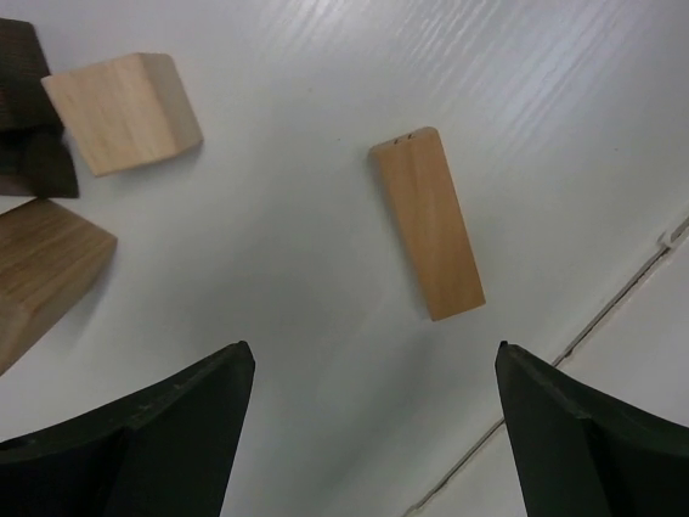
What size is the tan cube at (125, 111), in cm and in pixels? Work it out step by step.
True size ≈ 3.7 cm
Opposite edges: (68, 129), (184, 94)
Apparent size = √((184 - 68)² + (129 - 94)²) = 121 px
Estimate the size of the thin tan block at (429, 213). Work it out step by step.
True size ≈ 7.5 cm
Opposite edges: (402, 136), (465, 311)
Apparent size = √((465 - 402)² + (311 - 136)²) = 186 px
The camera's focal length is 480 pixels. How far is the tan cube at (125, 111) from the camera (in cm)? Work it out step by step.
Distance from the camera = focal length · true size / apparent size = 480 · 3.7 / 121 = 14.7 cm
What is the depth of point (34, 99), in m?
0.146
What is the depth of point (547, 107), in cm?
18.0
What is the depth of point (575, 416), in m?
0.084
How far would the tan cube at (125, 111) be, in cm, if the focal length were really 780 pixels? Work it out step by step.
Distance from the camera = focal length · true size / apparent size = 780 · 3.7 / 121 = 23.9 cm
